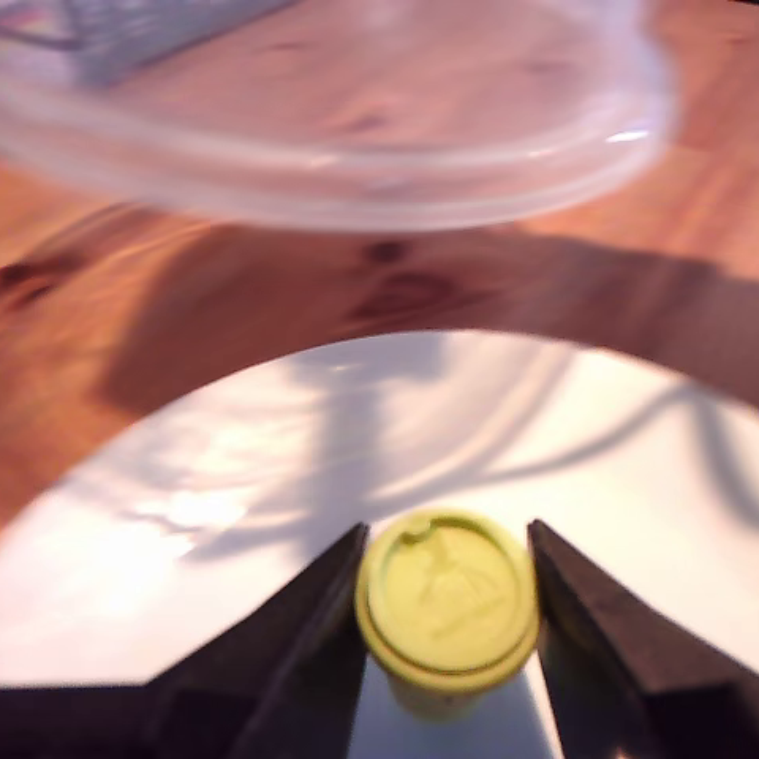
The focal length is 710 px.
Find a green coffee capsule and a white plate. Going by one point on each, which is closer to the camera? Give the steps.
Green coffee capsule: at (449, 609), depth ~ 10.8 cm
White plate: at (664, 505), depth ~ 17.0 cm
Compare the depths: 10.8 < 17.0
Answer: green coffee capsule
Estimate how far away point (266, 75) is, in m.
0.372
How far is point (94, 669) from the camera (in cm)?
14.3
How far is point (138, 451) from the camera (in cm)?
17.2
